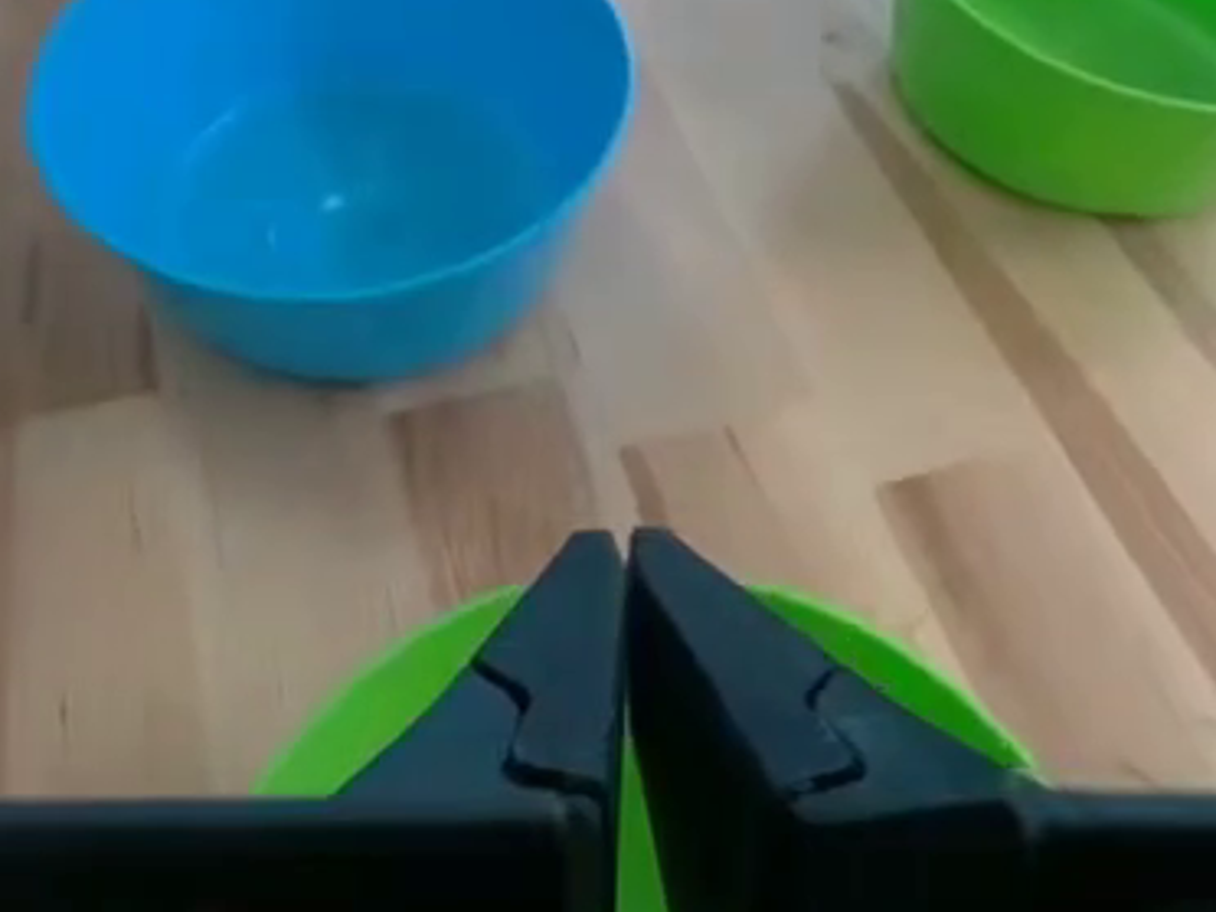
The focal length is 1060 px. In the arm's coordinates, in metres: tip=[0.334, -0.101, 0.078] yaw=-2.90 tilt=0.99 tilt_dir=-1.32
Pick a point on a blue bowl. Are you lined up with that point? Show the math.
Blue bowl: at (331, 83)
Where the gripper would land if lowered straight down: (591, 811)
Error right in the picture: about -0.062 m
Error up in the picture: about 0.172 m
Picture right, in the arm's axes = (cos(yaw), sin(yaw)) = (cos(-2.90), sin(-2.90)) = (-0.971, -0.239)
Picture up, in the arm's axes = (-sin(yaw), cos(yaw)) = (0.239, -0.971)
Move = error right * picture right + error up * picture up = -0.062 * (-0.971, -0.239) + 0.172 * (0.239, -0.971) = (0.101, -0.152) m
Target = tip + move = (0.334, -0.101) + (0.101, -0.152) = (0.435, -0.253) m
Distance to move = sqrt(0.101^2 + (-0.152)^2) = 0.182 m
Lined up (within 0.02 m)? 0.182 >= 0.02, so no
